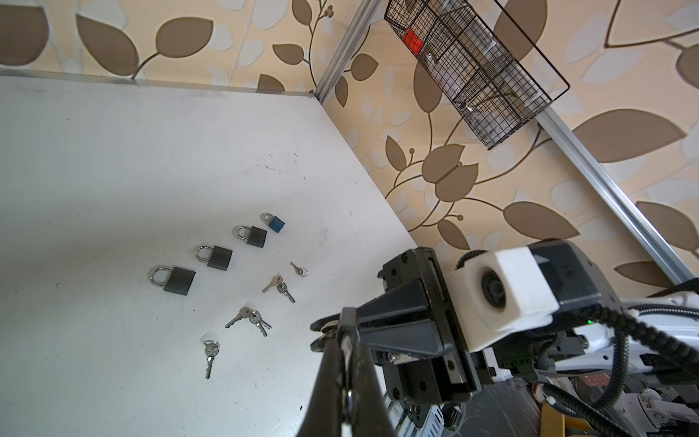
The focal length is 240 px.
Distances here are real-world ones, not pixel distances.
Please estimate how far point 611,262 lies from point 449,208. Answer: 35.6 centimeters
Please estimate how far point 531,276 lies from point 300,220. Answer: 45.3 centimeters
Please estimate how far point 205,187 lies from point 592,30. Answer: 77.3 centimeters
